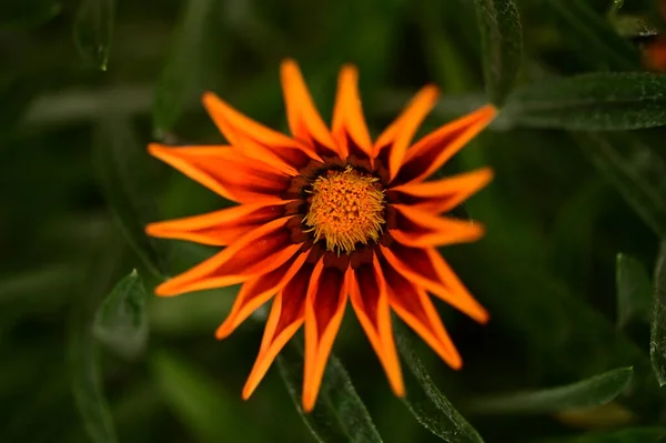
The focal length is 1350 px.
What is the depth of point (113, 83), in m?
0.448
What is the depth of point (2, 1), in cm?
38.5
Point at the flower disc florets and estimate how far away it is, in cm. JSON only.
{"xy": [345, 209], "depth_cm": 31.2}
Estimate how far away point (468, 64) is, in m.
0.438
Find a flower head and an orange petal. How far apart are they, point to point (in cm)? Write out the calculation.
Flower head: at (330, 223), depth ~ 31.2 cm
Orange petal: at (322, 325), depth ~ 28.9 cm
Gap in the image plane ~ 2.2 cm
Depth gap = 31.2 - 28.9 = 2.3 cm
Straight-line distance = sqrt(gap in the image plane**2 + depth gap**2) = sqrt(2.2**2 + 2.3**2) = 3.2 cm
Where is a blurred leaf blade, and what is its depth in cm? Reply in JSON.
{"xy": [559, 395], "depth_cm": 34.1}
